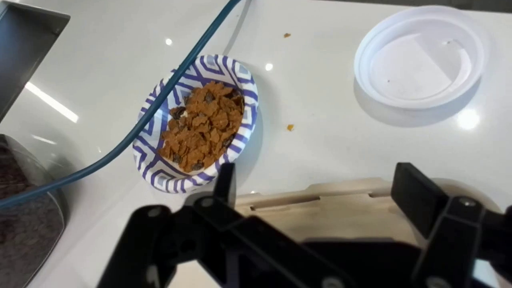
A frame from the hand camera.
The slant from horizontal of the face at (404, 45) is 3°.
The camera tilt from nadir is 35°.
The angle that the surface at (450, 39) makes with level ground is 24°.
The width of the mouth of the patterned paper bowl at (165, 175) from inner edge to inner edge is 13.5 cm.
